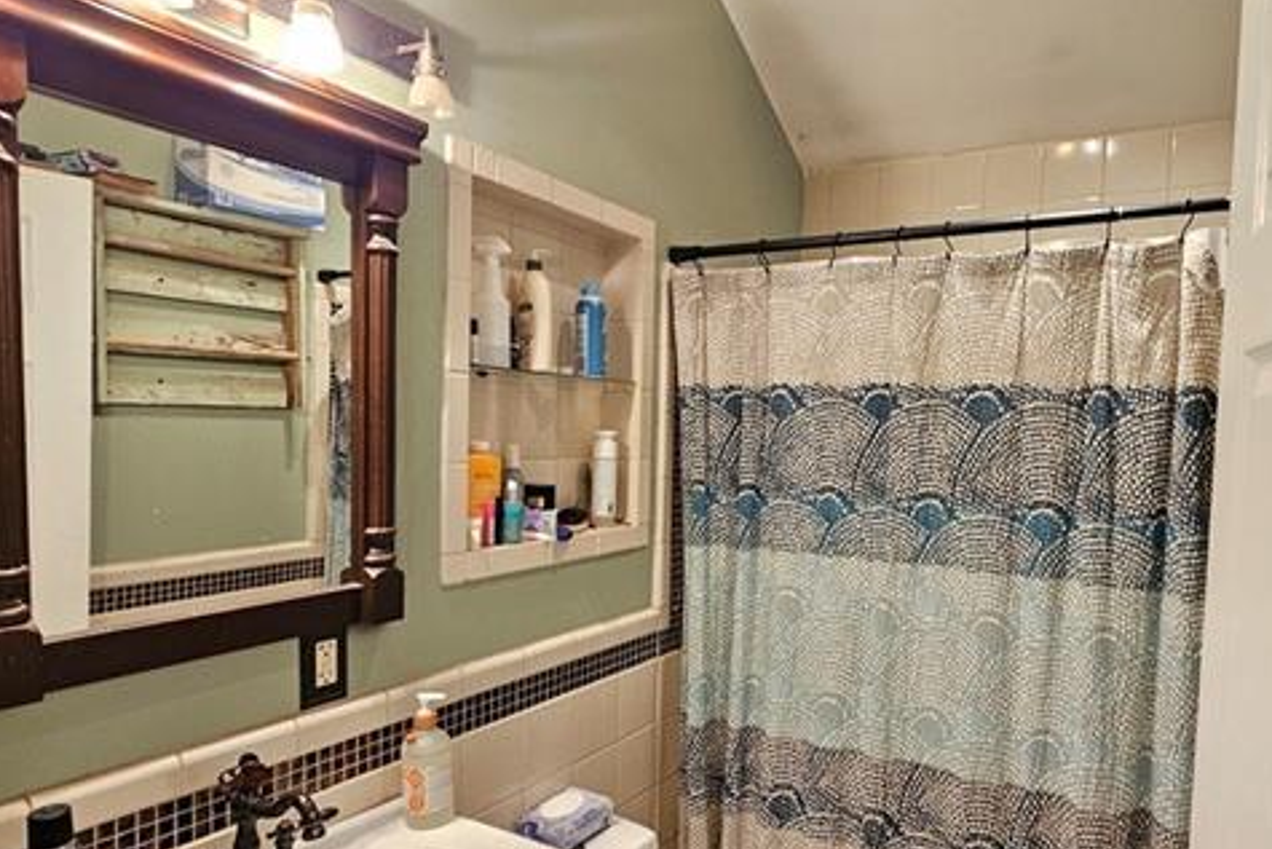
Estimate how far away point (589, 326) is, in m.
1.76
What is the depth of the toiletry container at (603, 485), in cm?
184.7
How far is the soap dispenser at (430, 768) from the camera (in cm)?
135.4
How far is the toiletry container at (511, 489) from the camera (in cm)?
161.8
